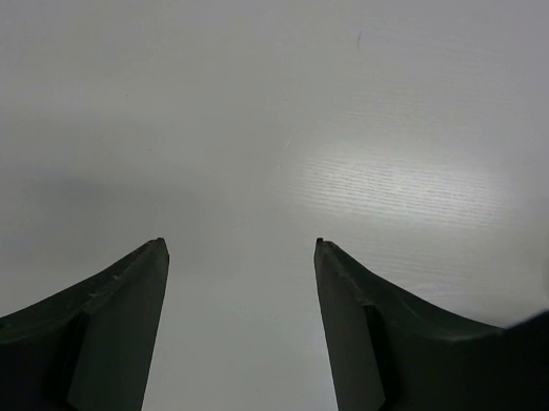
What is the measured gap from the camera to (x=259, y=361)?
1.275 ft

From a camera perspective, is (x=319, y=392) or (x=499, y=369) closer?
(x=499, y=369)

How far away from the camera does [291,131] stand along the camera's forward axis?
37.1 centimetres

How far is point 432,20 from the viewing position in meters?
0.371

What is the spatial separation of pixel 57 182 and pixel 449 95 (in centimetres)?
36.4

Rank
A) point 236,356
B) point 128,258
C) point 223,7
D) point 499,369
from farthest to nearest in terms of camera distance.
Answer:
point 236,356, point 223,7, point 128,258, point 499,369

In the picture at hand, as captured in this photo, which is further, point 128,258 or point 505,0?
point 505,0

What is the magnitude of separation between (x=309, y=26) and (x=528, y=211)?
0.266 m

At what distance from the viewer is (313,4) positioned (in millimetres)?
362

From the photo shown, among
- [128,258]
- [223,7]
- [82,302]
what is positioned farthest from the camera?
[223,7]

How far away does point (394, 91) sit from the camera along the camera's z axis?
374 millimetres

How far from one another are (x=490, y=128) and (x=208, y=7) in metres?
0.278

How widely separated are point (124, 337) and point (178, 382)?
320mm

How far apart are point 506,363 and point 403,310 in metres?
0.041

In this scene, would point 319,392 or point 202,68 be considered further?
point 319,392

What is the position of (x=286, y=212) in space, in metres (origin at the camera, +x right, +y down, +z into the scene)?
(0.011, 0.007, 0.377)

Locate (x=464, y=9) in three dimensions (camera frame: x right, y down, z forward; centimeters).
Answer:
(17.1, -17.7, 37.2)

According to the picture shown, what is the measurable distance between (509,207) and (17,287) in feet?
1.513

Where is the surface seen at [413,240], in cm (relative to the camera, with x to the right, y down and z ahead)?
(12.9, 3.2, 38.8)

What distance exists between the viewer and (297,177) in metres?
0.375

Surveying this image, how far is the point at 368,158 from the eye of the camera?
378mm

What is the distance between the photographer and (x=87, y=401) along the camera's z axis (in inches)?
3.08

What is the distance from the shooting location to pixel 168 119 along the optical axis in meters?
0.362
